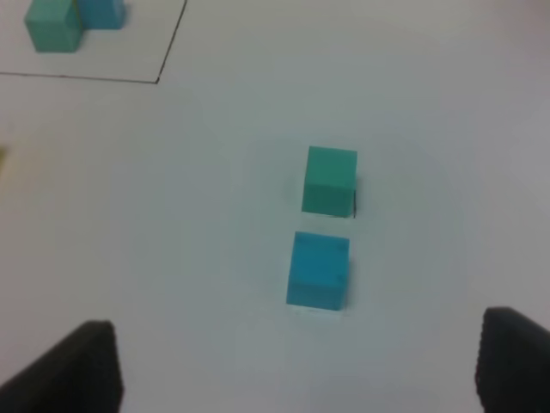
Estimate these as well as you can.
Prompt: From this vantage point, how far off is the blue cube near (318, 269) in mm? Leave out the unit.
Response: 362

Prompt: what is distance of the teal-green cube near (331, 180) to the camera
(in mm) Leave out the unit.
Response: 399

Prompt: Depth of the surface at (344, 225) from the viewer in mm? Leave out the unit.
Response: 421

